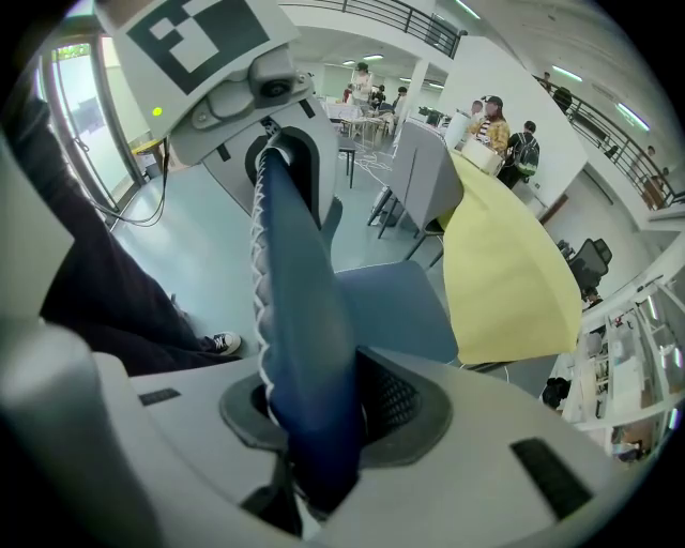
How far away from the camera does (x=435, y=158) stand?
18.62 inches

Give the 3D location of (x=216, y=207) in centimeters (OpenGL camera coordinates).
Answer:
(-118.2, 57.5, -128.0)

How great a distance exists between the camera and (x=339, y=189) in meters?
1.61

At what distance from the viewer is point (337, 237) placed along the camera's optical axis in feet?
4.04

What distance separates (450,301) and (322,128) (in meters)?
0.76

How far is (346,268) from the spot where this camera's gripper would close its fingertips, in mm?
984

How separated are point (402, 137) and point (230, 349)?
1.31 metres

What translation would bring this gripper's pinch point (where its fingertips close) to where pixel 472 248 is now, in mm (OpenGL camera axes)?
(486, 118, -377)

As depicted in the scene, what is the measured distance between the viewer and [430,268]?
1.21 metres

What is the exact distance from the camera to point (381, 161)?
2260mm

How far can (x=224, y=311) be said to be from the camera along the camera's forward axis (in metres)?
0.81

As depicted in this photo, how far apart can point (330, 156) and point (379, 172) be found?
2273 mm

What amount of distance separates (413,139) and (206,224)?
1607mm

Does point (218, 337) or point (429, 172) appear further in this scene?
point (218, 337)

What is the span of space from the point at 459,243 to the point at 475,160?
23.97 inches

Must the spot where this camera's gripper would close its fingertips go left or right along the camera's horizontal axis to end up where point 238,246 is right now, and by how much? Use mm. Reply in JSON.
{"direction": "left", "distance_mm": 737}

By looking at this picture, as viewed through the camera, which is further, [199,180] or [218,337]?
[199,180]

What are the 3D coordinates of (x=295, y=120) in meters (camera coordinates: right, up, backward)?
(-0.033, 0.109, -0.094)

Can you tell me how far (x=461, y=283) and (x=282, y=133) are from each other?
0.71m

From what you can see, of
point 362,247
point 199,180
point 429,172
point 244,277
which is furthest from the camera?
point 199,180

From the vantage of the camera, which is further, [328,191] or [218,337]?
[218,337]

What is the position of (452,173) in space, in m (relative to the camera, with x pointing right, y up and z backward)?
(0.405, 0.335, -0.464)

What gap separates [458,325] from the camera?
0.57m

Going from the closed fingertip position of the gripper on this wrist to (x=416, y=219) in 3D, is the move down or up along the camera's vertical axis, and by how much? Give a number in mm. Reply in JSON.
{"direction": "up", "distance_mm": 278}

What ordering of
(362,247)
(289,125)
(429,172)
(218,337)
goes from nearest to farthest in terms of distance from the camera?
(289,125), (429,172), (218,337), (362,247)

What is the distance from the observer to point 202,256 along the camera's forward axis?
97.8cm

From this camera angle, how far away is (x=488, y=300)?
44.0 centimetres
